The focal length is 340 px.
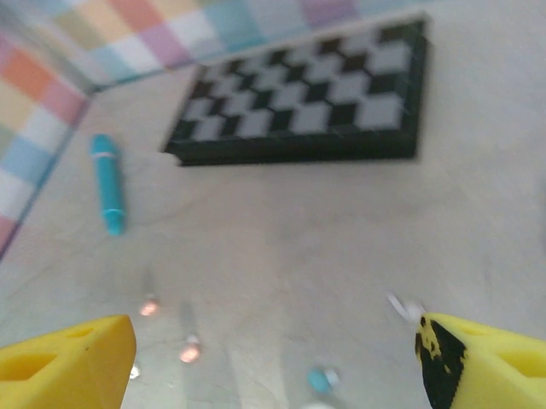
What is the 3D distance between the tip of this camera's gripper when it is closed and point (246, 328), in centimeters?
28.0

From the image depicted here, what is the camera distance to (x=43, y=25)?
73.6cm

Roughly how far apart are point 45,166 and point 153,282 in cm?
54.7

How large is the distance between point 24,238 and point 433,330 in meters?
0.782

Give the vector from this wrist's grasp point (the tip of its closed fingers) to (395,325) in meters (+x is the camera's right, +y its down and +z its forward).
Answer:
(0.109, 0.071, 0.200)

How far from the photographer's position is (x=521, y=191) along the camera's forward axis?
296 mm

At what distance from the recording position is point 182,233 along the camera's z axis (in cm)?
46.4

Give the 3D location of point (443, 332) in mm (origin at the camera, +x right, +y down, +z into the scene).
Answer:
(41, 30, 78)

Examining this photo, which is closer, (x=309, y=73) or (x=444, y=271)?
(x=444, y=271)

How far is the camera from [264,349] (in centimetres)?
33.5

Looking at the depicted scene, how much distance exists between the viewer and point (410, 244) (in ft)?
1.046

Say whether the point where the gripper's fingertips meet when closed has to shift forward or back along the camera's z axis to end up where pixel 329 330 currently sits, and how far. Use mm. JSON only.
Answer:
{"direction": "forward", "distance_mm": 223}

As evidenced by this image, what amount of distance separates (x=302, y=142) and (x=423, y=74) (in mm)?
151

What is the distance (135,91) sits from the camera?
739 millimetres

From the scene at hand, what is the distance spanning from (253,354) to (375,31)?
405 millimetres

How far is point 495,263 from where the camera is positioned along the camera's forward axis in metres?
0.280

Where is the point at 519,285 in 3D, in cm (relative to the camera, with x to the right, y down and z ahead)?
(20.1, 6.4, 26.6)

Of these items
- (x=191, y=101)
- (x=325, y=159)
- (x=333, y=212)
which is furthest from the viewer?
(x=191, y=101)

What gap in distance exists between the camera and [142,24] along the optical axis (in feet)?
2.176

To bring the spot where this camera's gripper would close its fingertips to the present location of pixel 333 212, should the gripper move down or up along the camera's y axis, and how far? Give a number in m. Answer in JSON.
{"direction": "up", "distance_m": 0.027}

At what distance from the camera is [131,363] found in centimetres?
9.3

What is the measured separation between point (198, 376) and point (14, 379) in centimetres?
32.1

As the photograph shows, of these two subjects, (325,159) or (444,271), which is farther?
(325,159)

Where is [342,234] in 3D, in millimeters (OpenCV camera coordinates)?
(78, 31, 355)

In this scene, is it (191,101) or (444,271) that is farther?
(191,101)

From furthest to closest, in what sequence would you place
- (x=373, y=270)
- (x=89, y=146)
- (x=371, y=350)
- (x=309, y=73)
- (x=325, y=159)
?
(x=89, y=146) → (x=309, y=73) → (x=325, y=159) → (x=373, y=270) → (x=371, y=350)

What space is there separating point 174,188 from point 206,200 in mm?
74
